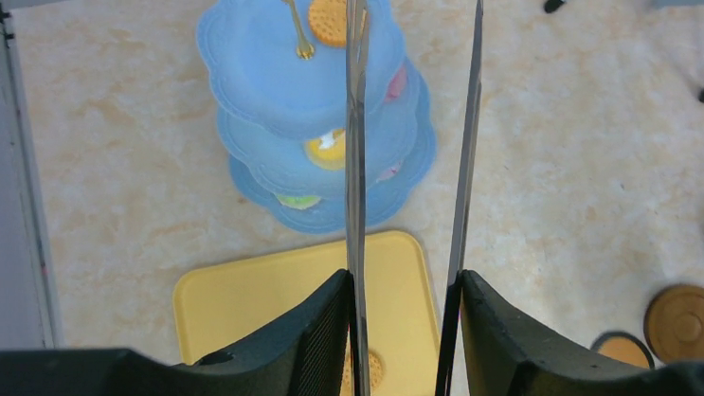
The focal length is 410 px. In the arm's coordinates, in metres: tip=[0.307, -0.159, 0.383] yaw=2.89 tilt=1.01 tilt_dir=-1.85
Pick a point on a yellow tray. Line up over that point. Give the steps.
Yellow tray: at (232, 296)
Going straight down, the gripper lands at: (391, 283)
Error right in the image ≈ -0.195 m
Error up in the image ≈ -0.017 m
Image right, in the arm's axes = (cos(yaw), sin(yaw)) = (cos(2.89), sin(2.89)) = (-0.969, 0.249)
Image up, in the arm's axes = (-sin(yaw), cos(yaw)) = (-0.249, -0.969)
Move = error right × image right + error up × image up = -0.195 × (-0.969, 0.249) + (-0.017) × (-0.249, -0.969) = (0.193, -0.032) m
New position = tip + move = (0.307, -0.159) + (0.193, -0.032) = (0.500, -0.191) m
Distance to move = √(0.193² + (-0.032)²) = 0.196 m
Already lined up (within 0.02 m)? 0.196 ≥ 0.02, so no
